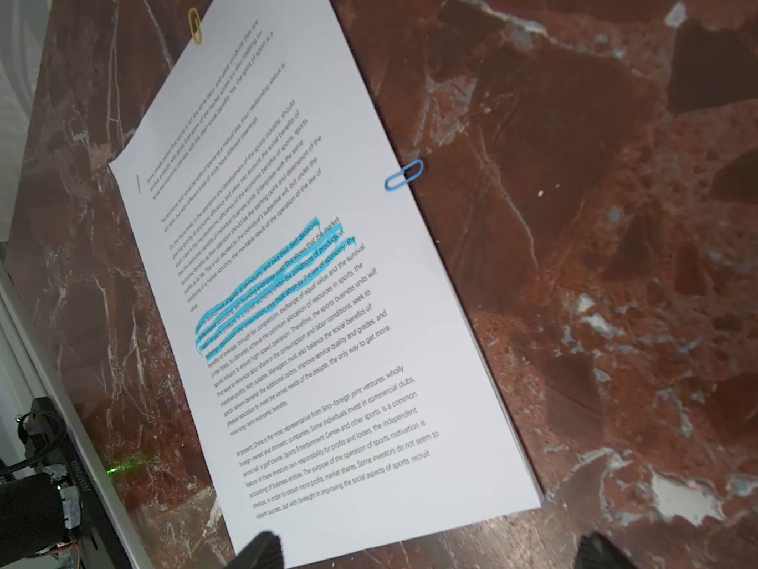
[request] From the camera's perspective, is 'to the right of the yellow paperclip near (196, 33)' a wrong description of where the blue paperclip near (418, 162) is?
[reply] no
[request] True or false: from the camera, it is false that the blue paperclip near (418, 162) is left of the yellow paperclip near (196, 33)?
[reply] true
[request] If this photo were flipped upside down, would the blue paperclip near (418, 162) appear below the yellow paperclip near (196, 33)?
[reply] no
